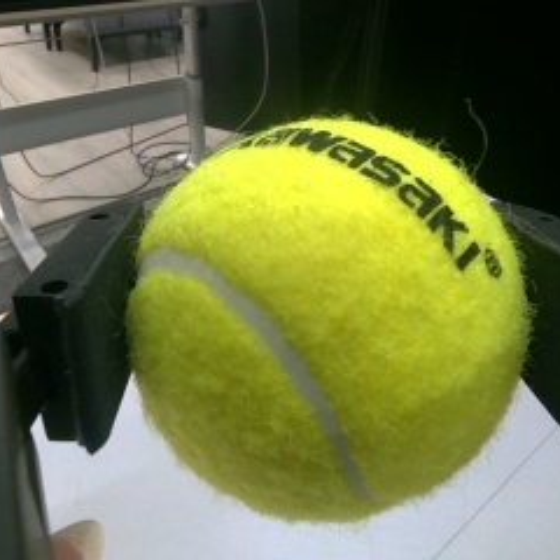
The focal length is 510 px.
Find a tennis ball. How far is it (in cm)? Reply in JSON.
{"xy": [327, 316], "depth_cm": 5.6}
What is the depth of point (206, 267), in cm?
6.0
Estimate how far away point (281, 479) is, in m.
0.066
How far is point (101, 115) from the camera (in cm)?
175.3
